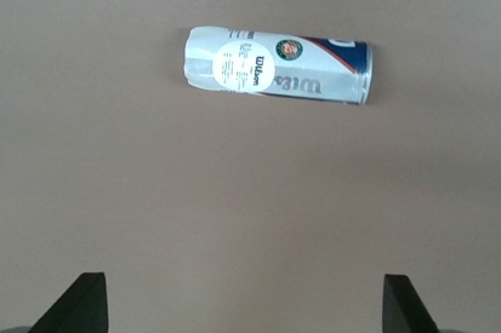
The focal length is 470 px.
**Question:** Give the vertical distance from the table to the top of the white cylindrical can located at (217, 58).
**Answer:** 9.1 cm

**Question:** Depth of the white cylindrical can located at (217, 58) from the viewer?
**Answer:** 50.7 cm

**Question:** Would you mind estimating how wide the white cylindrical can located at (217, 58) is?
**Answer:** 6.6 cm

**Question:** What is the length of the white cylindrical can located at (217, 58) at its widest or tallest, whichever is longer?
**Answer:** 20.3 cm

